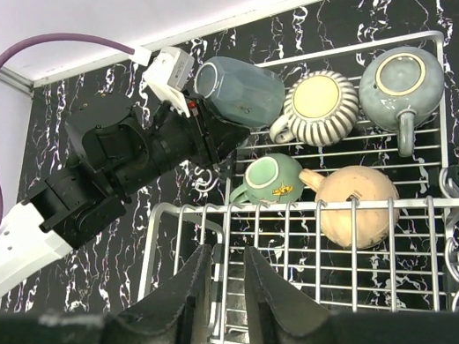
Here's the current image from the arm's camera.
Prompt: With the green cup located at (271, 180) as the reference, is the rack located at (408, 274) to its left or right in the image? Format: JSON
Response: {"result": "right"}

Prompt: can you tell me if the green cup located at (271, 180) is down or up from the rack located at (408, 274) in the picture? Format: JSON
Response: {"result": "up"}

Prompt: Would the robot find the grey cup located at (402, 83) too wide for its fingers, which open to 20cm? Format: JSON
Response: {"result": false}

